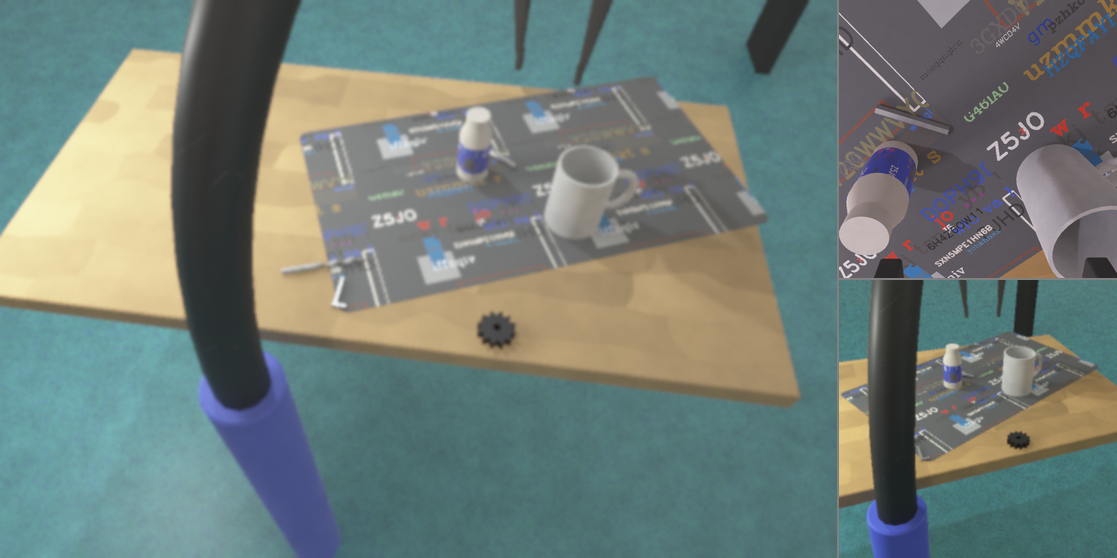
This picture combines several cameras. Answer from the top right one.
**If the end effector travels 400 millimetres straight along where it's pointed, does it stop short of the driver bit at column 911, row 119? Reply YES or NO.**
NO.

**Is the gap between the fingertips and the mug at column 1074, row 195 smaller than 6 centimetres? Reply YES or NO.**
NO.

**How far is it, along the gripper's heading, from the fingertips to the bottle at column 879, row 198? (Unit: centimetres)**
About 7.4 centimetres.

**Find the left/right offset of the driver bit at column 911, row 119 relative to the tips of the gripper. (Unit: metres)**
Left by 0.055 metres.

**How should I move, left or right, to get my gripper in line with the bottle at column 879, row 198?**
Left.

